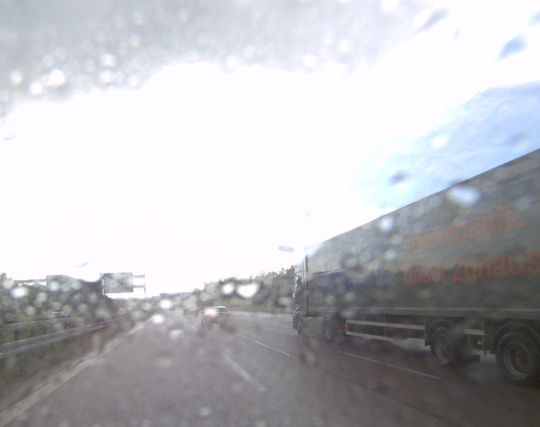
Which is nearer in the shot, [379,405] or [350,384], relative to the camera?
[379,405]

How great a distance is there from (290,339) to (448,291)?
8557 mm

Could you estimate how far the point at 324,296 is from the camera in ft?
54.7

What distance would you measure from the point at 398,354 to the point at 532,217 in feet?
18.3

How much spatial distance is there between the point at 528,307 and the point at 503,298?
0.64 m

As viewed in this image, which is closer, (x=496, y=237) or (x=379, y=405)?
(x=379, y=405)

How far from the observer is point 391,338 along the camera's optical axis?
12.6 metres

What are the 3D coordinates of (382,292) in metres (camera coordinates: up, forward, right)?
(-2.34, 13.02, 3.10)

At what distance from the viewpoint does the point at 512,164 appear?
9.09 metres

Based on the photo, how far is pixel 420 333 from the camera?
1178cm

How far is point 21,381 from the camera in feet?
23.9

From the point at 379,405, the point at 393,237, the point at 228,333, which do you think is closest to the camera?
the point at 379,405

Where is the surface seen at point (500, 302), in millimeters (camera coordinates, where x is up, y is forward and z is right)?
(-1715, 8722, 4076)

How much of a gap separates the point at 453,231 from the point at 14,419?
938 centimetres

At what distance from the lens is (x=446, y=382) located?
842 cm

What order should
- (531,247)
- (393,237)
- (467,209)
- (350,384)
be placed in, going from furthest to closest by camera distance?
(393,237)
(467,209)
(531,247)
(350,384)

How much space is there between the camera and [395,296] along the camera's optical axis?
40.5 ft

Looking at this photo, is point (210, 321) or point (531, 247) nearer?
point (531, 247)

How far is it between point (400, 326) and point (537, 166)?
5.18 metres

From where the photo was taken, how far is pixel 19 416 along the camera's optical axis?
4899 millimetres

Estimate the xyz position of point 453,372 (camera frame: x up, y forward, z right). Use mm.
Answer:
(-3423, 9616, 3799)

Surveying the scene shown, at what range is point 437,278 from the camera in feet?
35.3

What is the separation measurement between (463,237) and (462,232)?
0.45 feet
